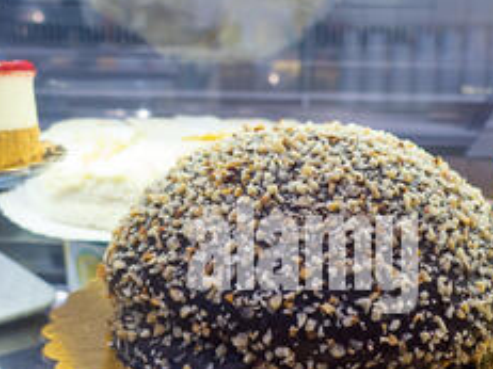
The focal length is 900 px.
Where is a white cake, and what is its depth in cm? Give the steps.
Location: (116, 163)
Opposite edges: (30, 201), (257, 120)
Span in the image = sqrt((257 - 30)^2 + (201 - 120)^2) = 241 px
Physical span: about 17.0 cm
Distance = focal length * physical span / span in the image = 900 * 17.0 / 241 = 63.5 cm
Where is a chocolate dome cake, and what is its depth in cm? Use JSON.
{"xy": [310, 293], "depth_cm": 41.1}
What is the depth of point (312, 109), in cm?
65.7
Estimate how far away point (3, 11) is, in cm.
63.9
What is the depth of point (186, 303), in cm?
42.2
